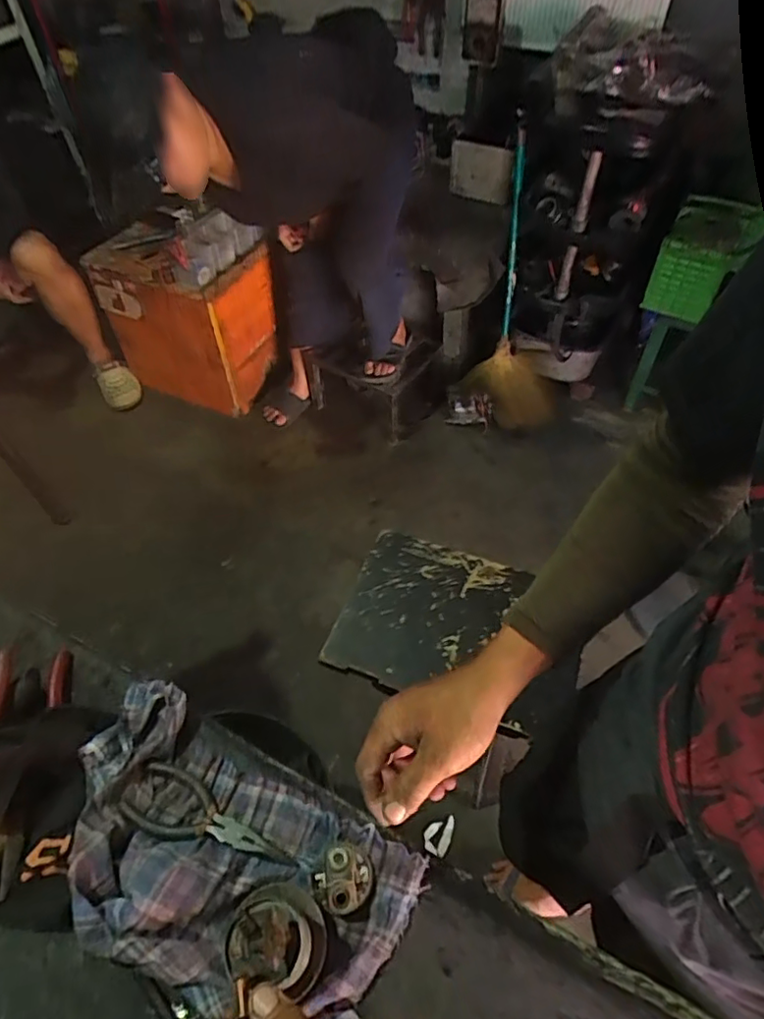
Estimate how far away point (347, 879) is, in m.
0.433
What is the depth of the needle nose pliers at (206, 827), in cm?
47.6
